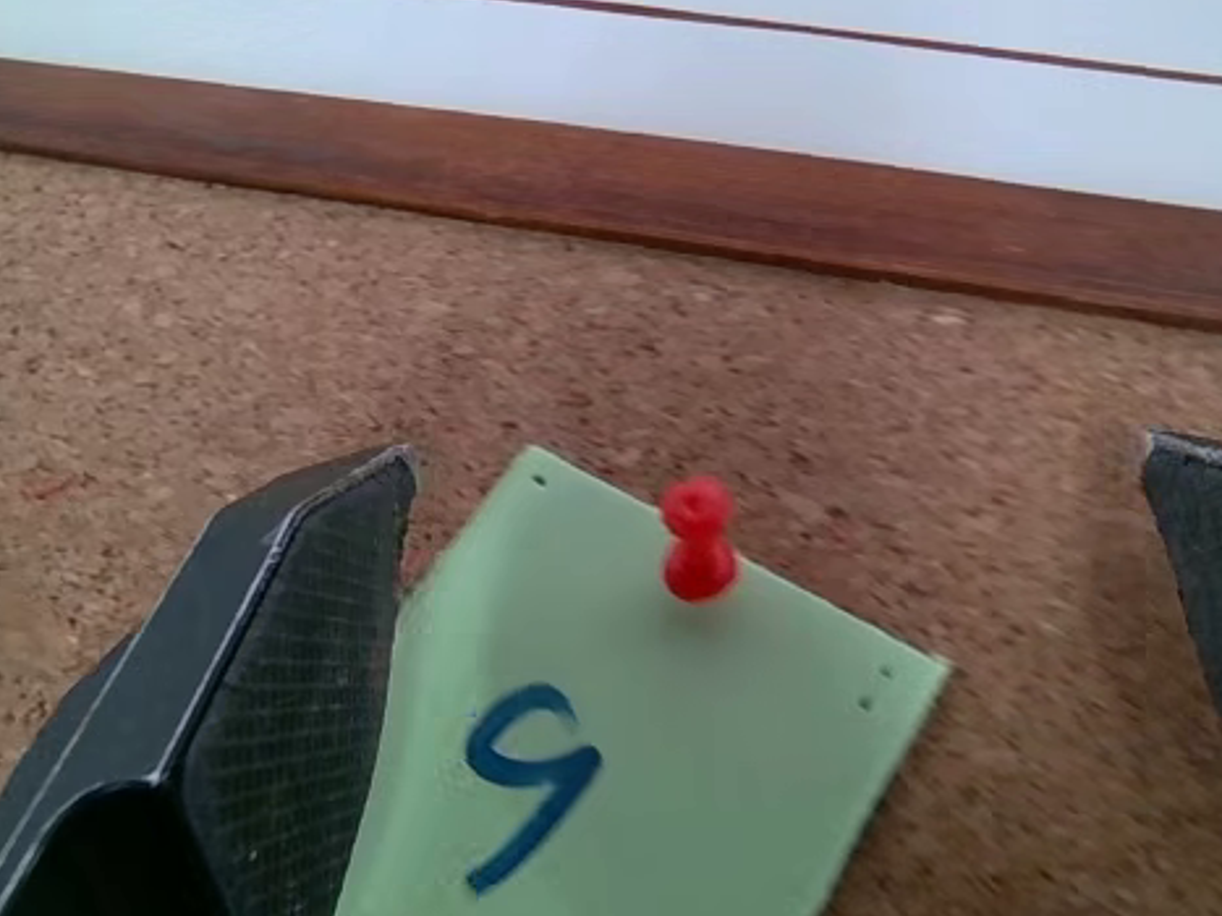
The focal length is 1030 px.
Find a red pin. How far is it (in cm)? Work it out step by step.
Position in the image: (697, 535)
Endpoints: (696, 477), (701, 600)
Apparent span = √((701 - 696)² + (600 - 477)²) = 123 px
True span ≈ 1.3 cm
Depth = focal length · true span / apparent span = 1030 · 1.3 / 123 = 10.9 cm
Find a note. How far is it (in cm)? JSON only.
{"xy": [645, 804], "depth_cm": 10.0}
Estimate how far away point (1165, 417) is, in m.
0.117
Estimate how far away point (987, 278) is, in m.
0.129
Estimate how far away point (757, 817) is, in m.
0.098
